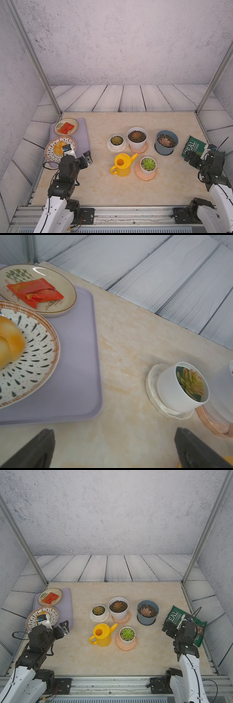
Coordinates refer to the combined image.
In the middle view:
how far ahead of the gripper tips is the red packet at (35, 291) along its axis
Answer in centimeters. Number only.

29.6

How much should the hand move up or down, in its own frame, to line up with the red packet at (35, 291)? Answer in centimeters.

up 8.2

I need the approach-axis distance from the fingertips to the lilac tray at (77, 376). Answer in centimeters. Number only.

15.9

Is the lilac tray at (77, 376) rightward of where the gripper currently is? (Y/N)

N

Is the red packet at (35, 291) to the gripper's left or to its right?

left

